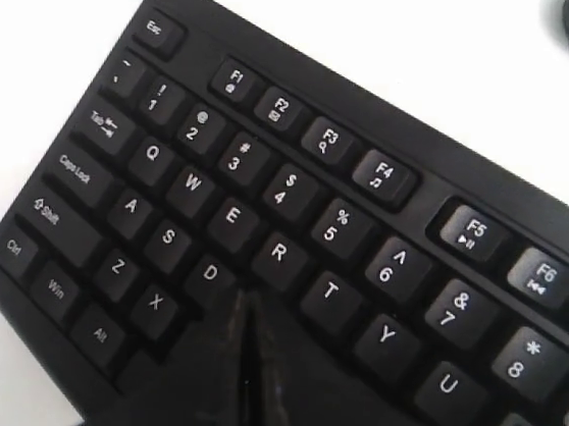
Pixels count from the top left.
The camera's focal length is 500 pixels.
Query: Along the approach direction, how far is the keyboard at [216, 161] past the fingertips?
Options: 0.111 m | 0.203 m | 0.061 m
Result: 0.061 m
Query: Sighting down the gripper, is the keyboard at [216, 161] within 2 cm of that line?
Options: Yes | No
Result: No
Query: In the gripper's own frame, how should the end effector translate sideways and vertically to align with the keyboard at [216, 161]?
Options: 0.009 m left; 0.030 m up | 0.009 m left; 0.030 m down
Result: 0.009 m left; 0.030 m up
